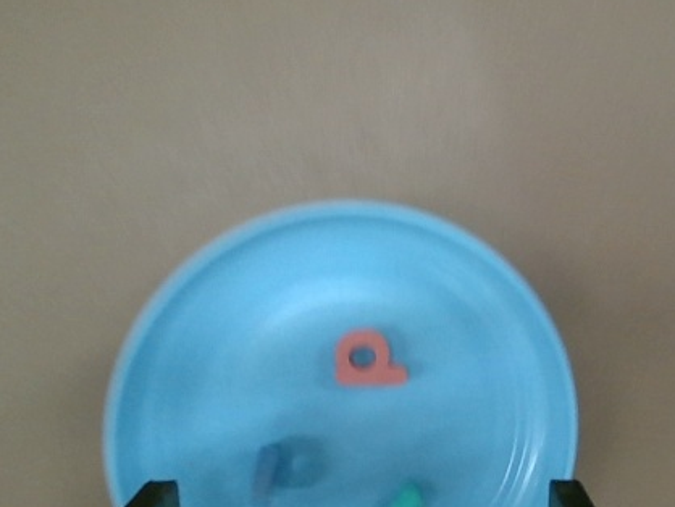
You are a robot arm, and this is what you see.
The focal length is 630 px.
The distance between the camera and point (323, 317) comes out to 28.6 cm.
Measured in 3D, the distance from the blue plate at (205, 346) to point (407, 110) is 14.0 cm.
A straight line from point (323, 317) to point (457, 209) would be 8.0 cm long.
The range from the camera to the blue plate at (205, 346) is 28.2 cm.
The camera is separated from point (100, 217) by 29.1 cm.
